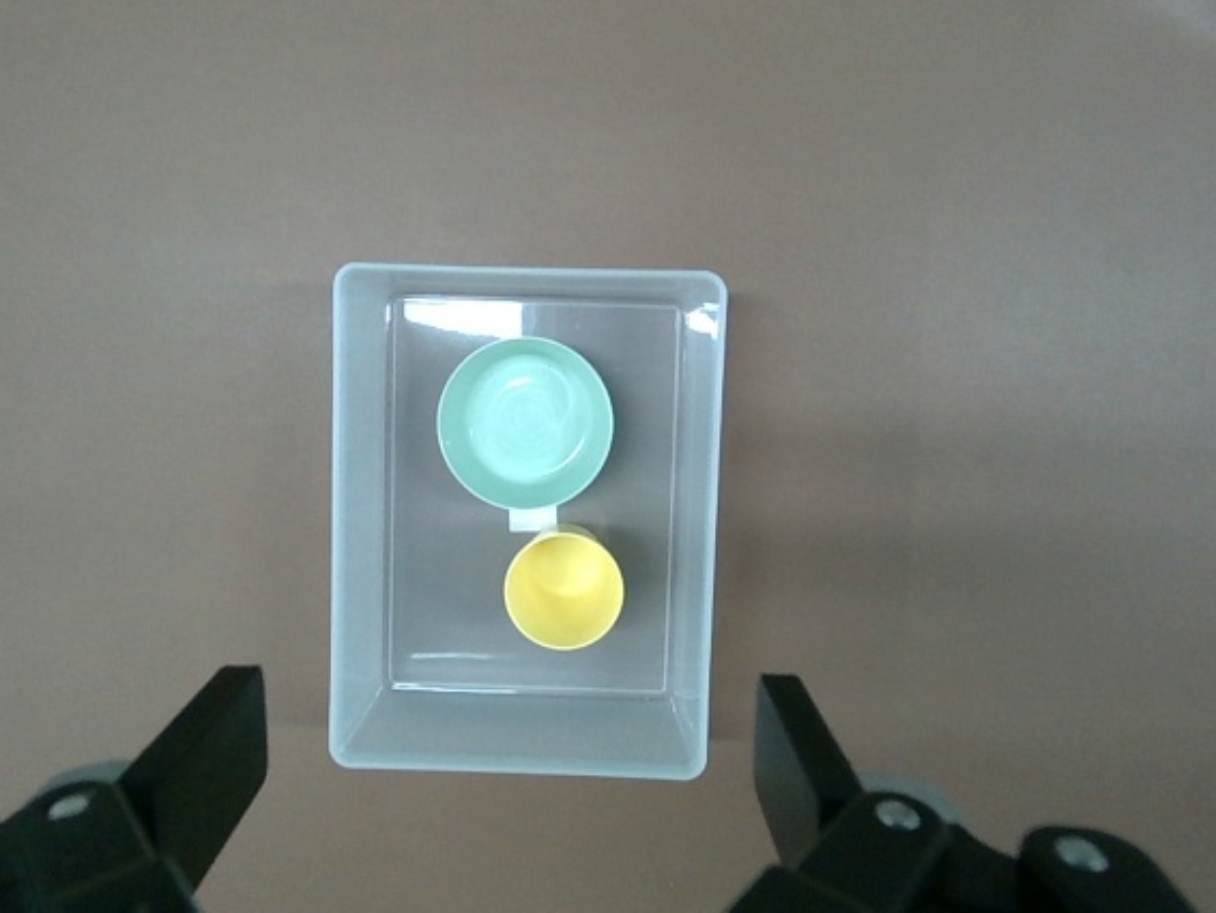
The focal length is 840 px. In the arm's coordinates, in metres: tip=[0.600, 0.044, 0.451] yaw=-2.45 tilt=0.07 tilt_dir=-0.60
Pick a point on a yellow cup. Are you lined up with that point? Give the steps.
Yellow cup: pixel (566, 589)
Spot straight below the gripper: (565, 482)
Gap right in the image: about -0.001 m
Gap up in the image: about -0.073 m
Image right, in the arm's axes = (cos(yaw), sin(yaw)) = (cos(-2.45), sin(-2.45)) = (-0.770, -0.638)
Image up, in the arm's axes = (-sin(yaw), cos(yaw)) = (0.638, -0.770)
Move = gap right * image right + gap up * image up = -0.001 * (-0.770, -0.638) + (-0.073) * (0.638, -0.770) = (-0.046, 0.057) m
New position = tip + move = (0.600, 0.044) + (-0.046, 0.057) = (0.554, 0.101) m
Length of the move = sqrt((-0.046)^2 + 0.057^2) = 0.073 m
Lined up (within 0.02 m)? 0.073 >= 0.02, so no
